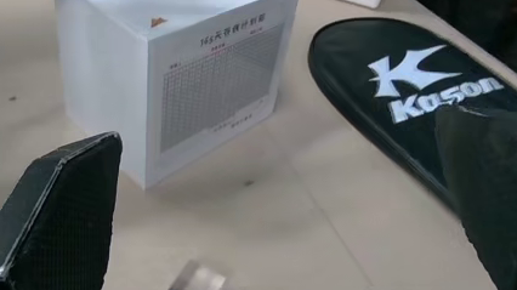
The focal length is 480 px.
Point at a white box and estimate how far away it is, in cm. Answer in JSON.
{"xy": [170, 52], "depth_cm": 32.1}
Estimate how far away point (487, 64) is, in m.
0.625
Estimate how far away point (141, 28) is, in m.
0.311
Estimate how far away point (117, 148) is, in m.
0.099
